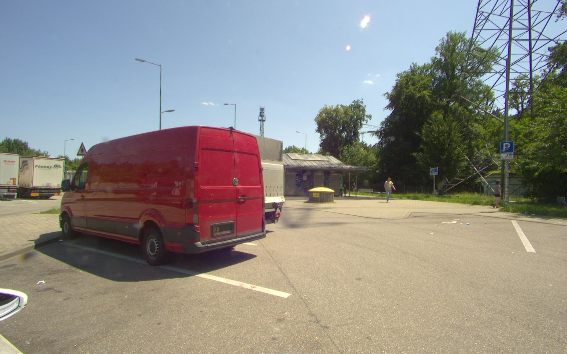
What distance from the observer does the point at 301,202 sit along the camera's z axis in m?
21.2

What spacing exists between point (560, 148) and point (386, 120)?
4082cm

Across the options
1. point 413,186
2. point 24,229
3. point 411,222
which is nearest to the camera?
point 24,229

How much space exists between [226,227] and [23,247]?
5061mm

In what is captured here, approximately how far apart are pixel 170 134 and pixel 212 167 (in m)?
1.08

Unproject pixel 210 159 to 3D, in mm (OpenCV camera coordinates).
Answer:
(-1295, -388, 5133)

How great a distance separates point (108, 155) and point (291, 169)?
2143 centimetres

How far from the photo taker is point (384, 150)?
167 ft

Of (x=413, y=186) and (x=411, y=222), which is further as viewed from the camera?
(x=413, y=186)

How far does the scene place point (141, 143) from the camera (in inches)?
234

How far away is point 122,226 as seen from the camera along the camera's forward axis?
238 inches

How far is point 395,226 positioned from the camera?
34.6 ft

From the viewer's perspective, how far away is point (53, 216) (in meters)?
12.0

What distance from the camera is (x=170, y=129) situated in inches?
215

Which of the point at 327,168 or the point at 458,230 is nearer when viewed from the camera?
the point at 458,230

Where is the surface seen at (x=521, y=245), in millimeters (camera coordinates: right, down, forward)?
(5927, 1515, 7226)

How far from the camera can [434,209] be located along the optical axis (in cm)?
1715

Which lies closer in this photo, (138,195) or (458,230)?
(138,195)

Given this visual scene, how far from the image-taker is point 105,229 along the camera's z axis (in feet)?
21.8

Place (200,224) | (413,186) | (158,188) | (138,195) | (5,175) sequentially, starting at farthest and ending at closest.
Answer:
(413,186)
(5,175)
(138,195)
(158,188)
(200,224)

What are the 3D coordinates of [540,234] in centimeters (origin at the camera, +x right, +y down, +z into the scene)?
(782, 152, 884)

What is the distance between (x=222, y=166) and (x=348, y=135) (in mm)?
60004

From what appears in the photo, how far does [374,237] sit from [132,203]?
636 centimetres
